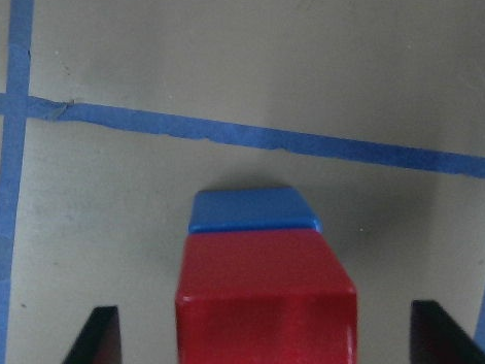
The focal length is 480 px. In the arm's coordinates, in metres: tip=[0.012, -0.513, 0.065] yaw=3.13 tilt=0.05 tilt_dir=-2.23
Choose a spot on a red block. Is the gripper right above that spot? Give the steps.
Red block: pixel (267, 298)
Going straight down, the gripper lands at: (261, 313)
Error right in the image ≈ -0.001 m
Error up in the image ≈ 0.018 m
Image right, in the arm's axes = (cos(yaw), sin(yaw)) = (cos(3.13), sin(3.13)) = (-1.000, 0.012)
Image up, in the arm's axes = (-sin(yaw), cos(yaw)) = (-0.012, -1.000)
Move = error right · image right + error up · image up = -0.001 · (-1.000, 0.012) + 0.018 · (-0.012, -1.000) = (0.001, -0.018) m
New position = tip + move = (0.012, -0.513) + (0.001, -0.018) = (0.013, -0.531) m
Distance to move = √(0.001² + (-0.018)²) = 0.018 m
Lined up (within 0.02 m)? 0.018 < 0.02, so yes
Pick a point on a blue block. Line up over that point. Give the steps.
Blue block: pixel (269, 208)
Going straight down, the gripper lands at: (261, 313)
Error right in the image ≈ 0.008 m
Error up in the image ≈ 0.028 m
Image right, in the arm's axes = (cos(yaw), sin(yaw)) = (cos(3.13), sin(3.13)) = (-1.000, 0.012)
Image up, in the arm's axes = (-sin(yaw), cos(yaw)) = (-0.012, -1.000)
Move = error right · image right + error up · image up = 0.008 · (-1.000, 0.012) + 0.028 · (-0.012, -1.000) = (-0.008, -0.028) m
New position = tip + move = (0.012, -0.513) + (-0.008, -0.028) = (0.004, -0.541) m
Distance to move = √((-0.008)² + (-0.028)²) = 0.029 m
Lined up before the move (within 0.02 m)? 0.029 ≥ 0.02, so no
